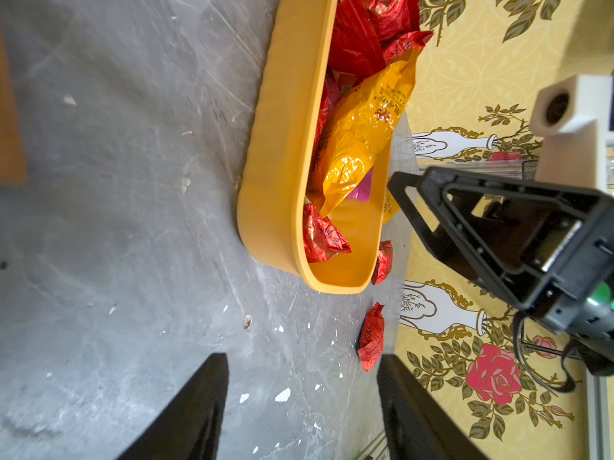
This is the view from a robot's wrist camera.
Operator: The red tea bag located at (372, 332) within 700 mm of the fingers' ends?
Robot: Yep.
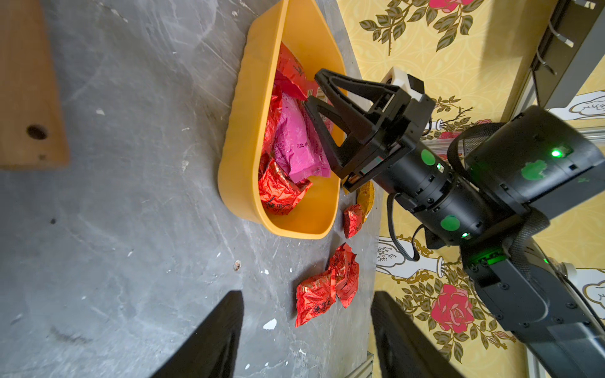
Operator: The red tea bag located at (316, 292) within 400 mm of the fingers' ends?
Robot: Yep.
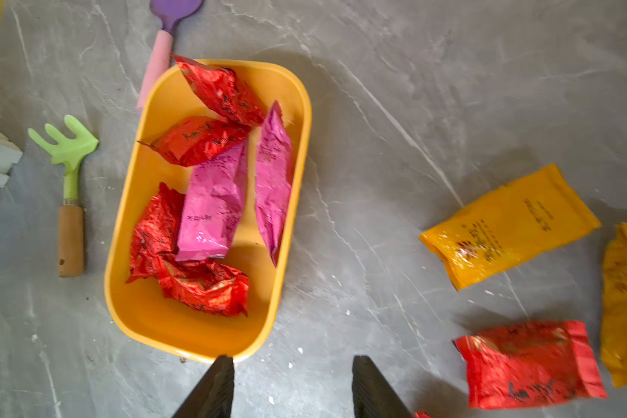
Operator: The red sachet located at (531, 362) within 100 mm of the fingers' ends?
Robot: Nope.
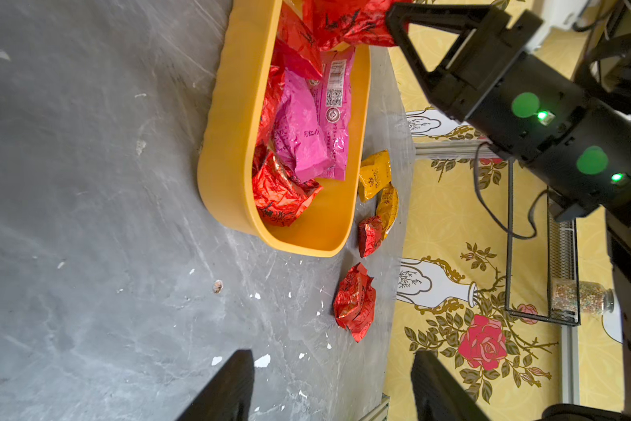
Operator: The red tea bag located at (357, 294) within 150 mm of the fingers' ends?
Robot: Nope.
